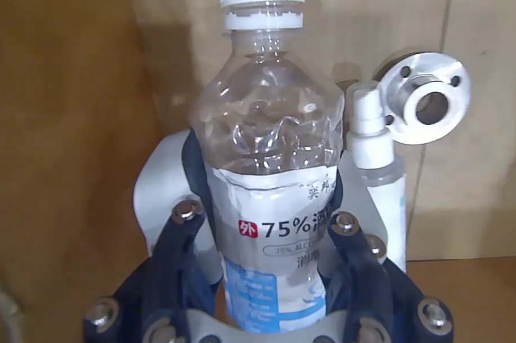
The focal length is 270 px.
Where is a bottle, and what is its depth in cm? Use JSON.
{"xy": [265, 122], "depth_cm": 8.9}
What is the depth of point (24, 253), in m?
0.082
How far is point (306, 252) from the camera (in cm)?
10.9
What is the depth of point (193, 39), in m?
0.155
